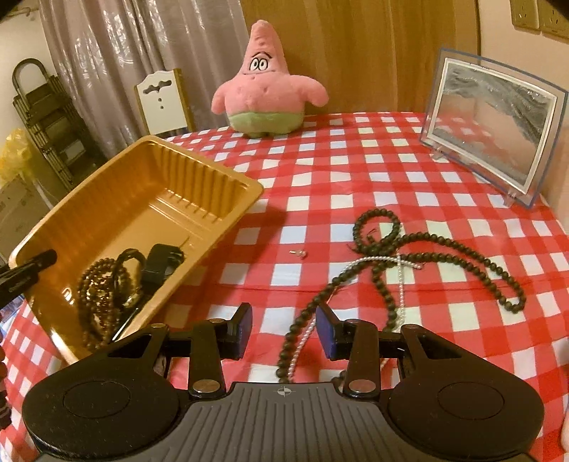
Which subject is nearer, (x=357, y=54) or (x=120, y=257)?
(x=120, y=257)

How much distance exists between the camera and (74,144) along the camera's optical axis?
5.066ft

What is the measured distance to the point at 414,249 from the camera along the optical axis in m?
0.24

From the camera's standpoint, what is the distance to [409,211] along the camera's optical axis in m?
0.28

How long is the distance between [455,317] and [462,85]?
0.32 metres

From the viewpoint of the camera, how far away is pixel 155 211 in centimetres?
33.5

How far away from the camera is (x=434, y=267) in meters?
0.22

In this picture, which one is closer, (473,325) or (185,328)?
(473,325)

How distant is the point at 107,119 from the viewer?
150.0cm

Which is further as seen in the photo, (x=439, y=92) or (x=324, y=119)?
(x=324, y=119)

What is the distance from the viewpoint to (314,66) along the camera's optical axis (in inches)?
18.37

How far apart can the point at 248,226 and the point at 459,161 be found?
0.32 metres

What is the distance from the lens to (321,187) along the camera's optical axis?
34.4cm

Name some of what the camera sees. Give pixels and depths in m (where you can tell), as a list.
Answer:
- tiny earring [298, 253]: 0.270 m
- tray [124, 198]: 0.327 m
- silvery chain [402, 280]
- long dark bead necklace [446, 241]
- pink star plush [264, 89]: 0.417 m
- brown bead bracelet [99, 284]

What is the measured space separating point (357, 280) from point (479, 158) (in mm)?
262

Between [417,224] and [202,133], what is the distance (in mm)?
559

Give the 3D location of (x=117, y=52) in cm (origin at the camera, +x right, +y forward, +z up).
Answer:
(-106.0, 109.7, 123.4)

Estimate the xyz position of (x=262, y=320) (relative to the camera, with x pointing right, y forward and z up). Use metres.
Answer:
(-0.019, 0.226, -0.065)
